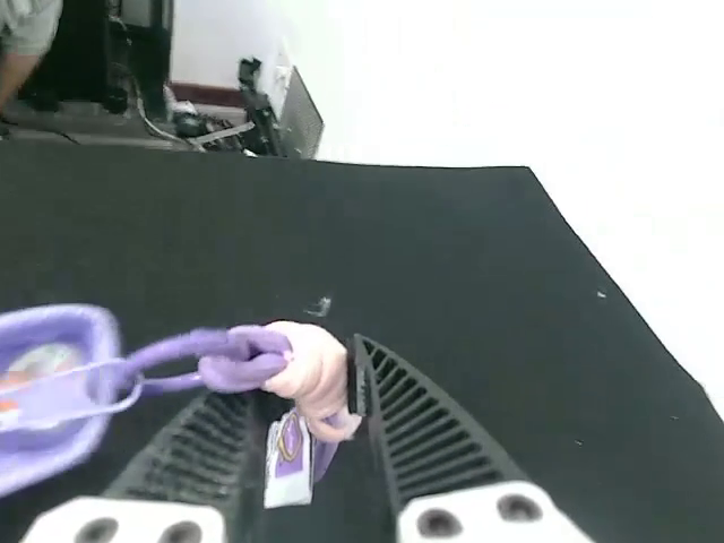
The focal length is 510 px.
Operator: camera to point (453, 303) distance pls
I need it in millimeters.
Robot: 364
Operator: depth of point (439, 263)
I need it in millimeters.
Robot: 386
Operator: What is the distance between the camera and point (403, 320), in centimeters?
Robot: 34.5
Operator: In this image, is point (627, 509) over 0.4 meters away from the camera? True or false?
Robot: False.
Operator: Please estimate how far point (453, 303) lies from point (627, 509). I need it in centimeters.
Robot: 15.8
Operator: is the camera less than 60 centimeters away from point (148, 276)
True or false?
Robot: True.
